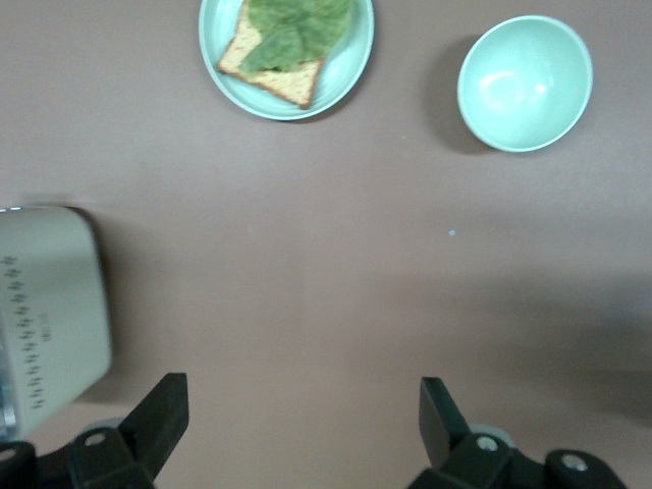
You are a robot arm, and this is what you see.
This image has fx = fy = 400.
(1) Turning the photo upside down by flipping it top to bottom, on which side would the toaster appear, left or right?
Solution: Left
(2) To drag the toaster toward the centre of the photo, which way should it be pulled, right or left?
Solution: Right
